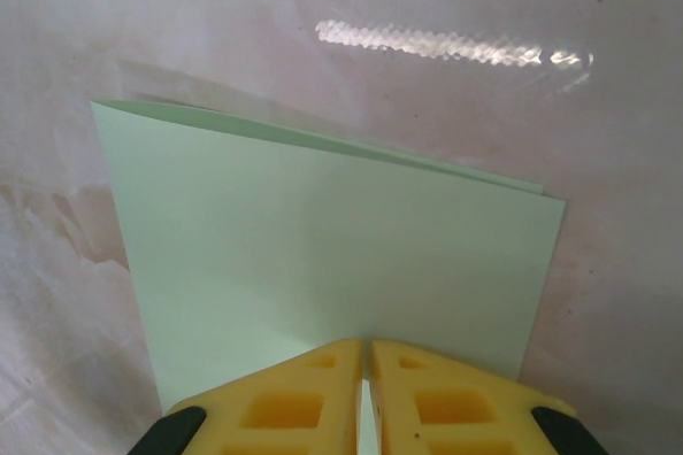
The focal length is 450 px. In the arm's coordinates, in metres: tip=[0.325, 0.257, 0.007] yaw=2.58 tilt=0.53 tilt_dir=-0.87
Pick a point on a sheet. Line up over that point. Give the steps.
Sheet: pixel (335, 241)
Spot straight below the gripper: (371, 359)
Gap right in the image ≈ -0.007 m
Gap up in the image ≈ 0.025 m
Image right, in the arm's axes = (cos(yaw), sin(yaw)) = (cos(2.58), sin(2.58)) = (-0.846, 0.533)
Image up, in the arm's axes = (-sin(yaw), cos(yaw)) = (-0.533, -0.846)
Move = gap right * image right + gap up * image up = -0.007 * (-0.846, 0.533) + 0.025 * (-0.533, -0.846) = (-0.007, -0.025) m
Goal = tip + move = (0.325, 0.257) + (-0.007, -0.025) = (0.318, 0.232) m
Distance to move = sqrt((-0.007)^2 + (-0.025)^2) = 0.026 m
Lined up before the move (within 0.02 m)? 0.026 >= 0.02, so no
